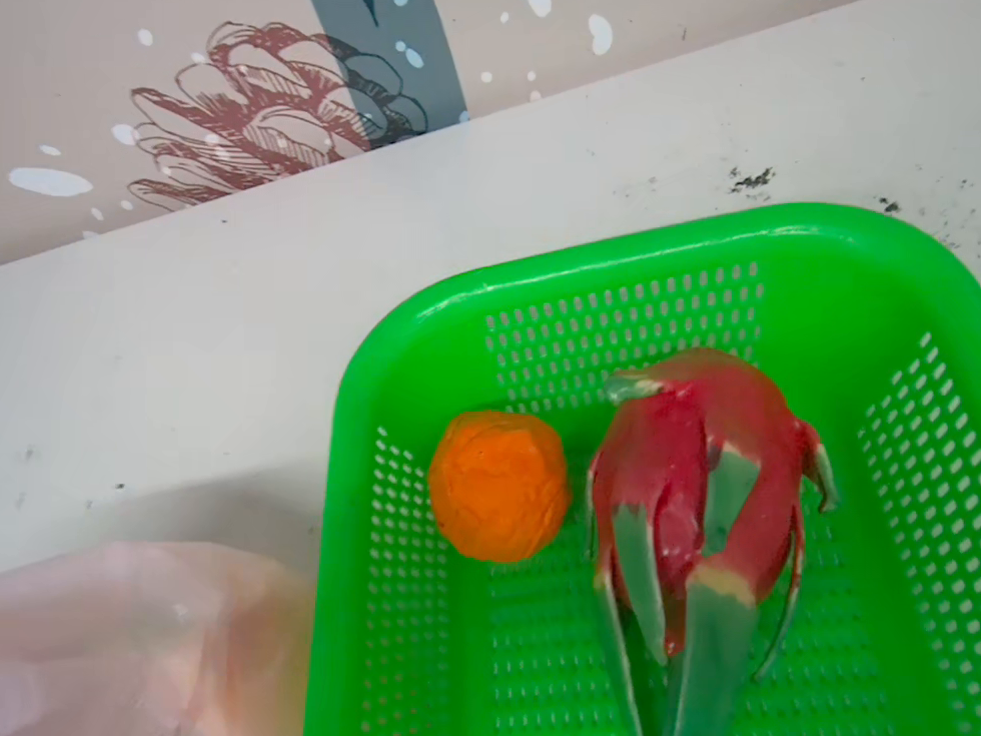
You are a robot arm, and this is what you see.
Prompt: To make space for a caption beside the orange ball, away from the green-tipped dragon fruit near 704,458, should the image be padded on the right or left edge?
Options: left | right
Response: left

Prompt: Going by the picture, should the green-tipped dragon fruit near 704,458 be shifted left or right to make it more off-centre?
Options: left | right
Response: right

